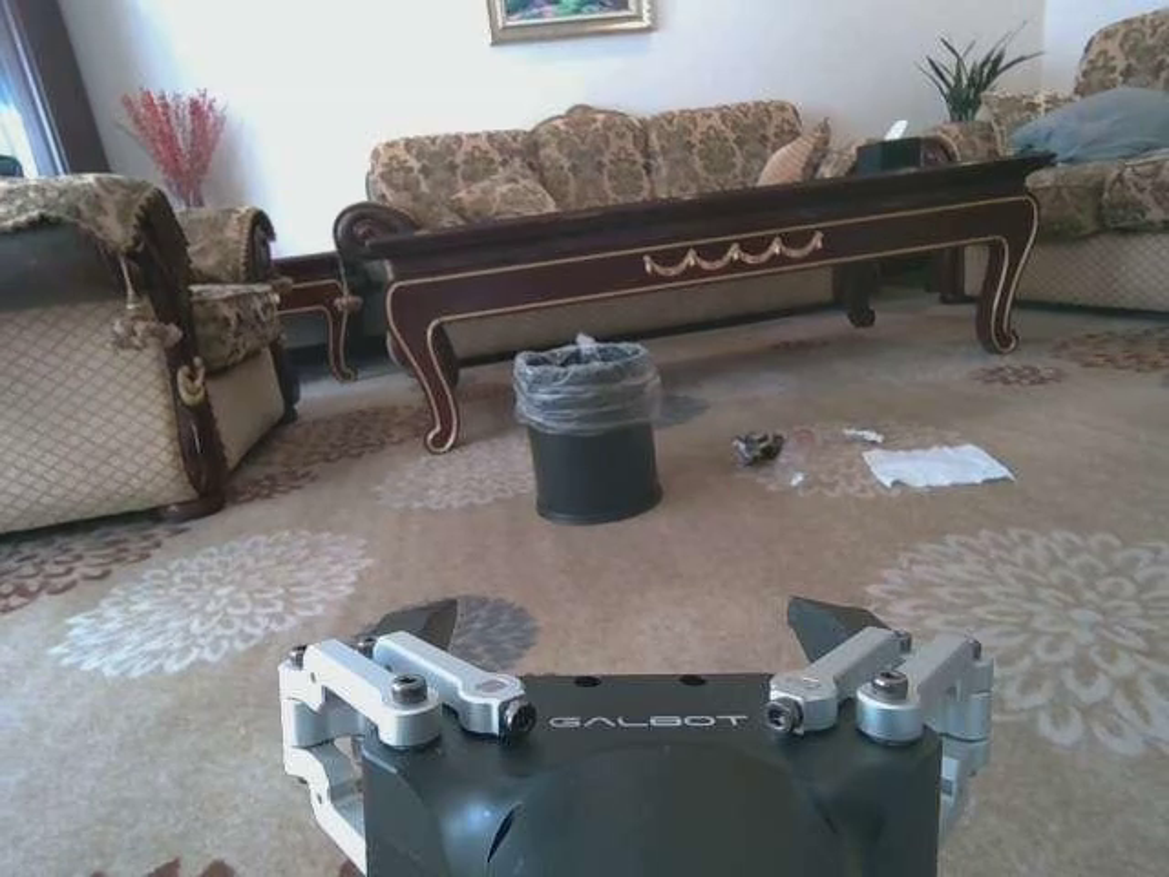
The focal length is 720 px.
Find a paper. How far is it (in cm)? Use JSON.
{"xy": [963, 464], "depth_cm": 122.7}
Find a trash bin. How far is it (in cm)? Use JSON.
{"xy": [587, 393], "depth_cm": 113.2}
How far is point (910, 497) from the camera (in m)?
1.13
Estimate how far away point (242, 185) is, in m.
3.35
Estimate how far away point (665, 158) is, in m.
3.36
